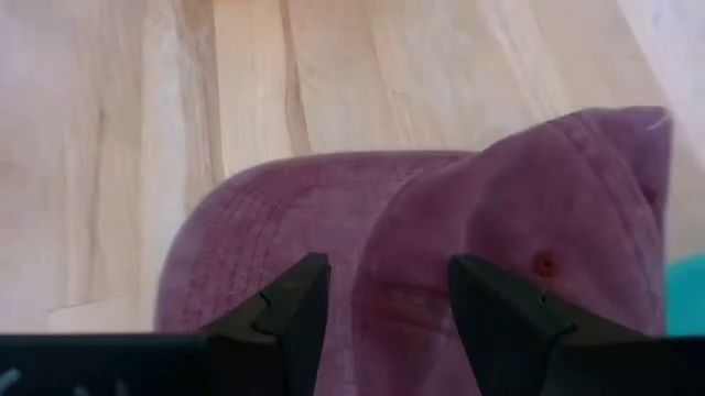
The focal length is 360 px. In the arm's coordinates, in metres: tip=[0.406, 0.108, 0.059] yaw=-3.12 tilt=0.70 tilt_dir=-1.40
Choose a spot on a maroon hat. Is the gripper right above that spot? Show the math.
Maroon hat: at (544, 204)
Where the gripper would land: (394, 281)
Offset right in the picture: about 0.051 m
Offset up in the picture: about 0.018 m
Picture right, in the arm's axes = (cos(yaw), sin(yaw)) = (cos(-3.12), sin(-3.12)) = (-1.000, -0.022)
Picture up, in the arm's axes = (-sin(yaw), cos(yaw)) = (0.022, -1.000)
Move = offset right * picture right + offset up * picture up = 0.051 * (-1.000, -0.022) + 0.018 * (0.022, -1.000) = (-0.051, -0.019) m
Goal = tip + move = (0.406, 0.108) + (-0.051, -0.019) = (0.355, 0.089) m
Length of the move = sqrt((-0.051)^2 + (-0.019)^2) = 0.054 m
Lined up (within 0.02 m)? 0.054 >= 0.02, so no
